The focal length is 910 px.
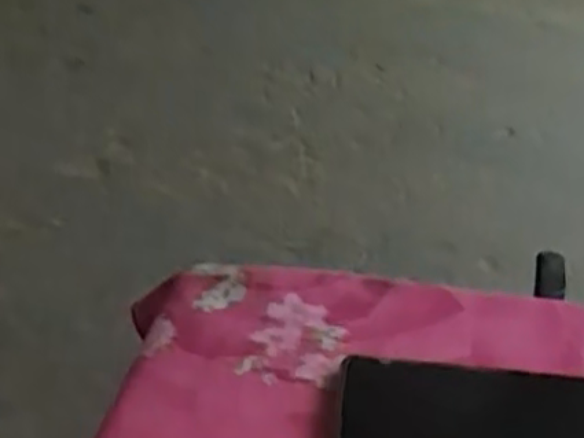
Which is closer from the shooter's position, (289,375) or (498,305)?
(289,375)

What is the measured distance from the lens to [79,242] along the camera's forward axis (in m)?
1.639

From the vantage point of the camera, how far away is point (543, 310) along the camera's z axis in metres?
0.540

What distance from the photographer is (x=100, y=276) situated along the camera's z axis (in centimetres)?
153.5

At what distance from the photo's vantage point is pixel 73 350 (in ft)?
4.600

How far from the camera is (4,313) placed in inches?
58.09

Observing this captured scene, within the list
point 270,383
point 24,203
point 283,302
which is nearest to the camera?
point 270,383

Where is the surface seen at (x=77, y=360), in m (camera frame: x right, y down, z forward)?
(-0.321, 0.214, 1.390)

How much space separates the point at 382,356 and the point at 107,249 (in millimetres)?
1174

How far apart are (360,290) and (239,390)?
0.356 feet

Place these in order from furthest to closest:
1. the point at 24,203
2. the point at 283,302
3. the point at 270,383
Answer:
the point at 24,203
the point at 283,302
the point at 270,383

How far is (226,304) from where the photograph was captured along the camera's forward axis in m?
0.531

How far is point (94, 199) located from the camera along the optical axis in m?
1.653

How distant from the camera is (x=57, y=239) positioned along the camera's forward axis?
164.5 centimetres

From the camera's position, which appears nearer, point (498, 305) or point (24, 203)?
point (498, 305)

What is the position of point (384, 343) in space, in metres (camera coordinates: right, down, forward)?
(0.050, 0.068, 0.491)

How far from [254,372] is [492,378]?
124mm

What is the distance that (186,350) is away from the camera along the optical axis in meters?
0.498

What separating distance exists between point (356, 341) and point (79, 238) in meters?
1.215

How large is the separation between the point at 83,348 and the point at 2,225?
34.5cm

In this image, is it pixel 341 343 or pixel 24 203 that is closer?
pixel 341 343

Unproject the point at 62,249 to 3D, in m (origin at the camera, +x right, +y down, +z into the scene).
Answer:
(-0.398, 0.054, 1.627)

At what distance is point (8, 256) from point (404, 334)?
4.046 feet
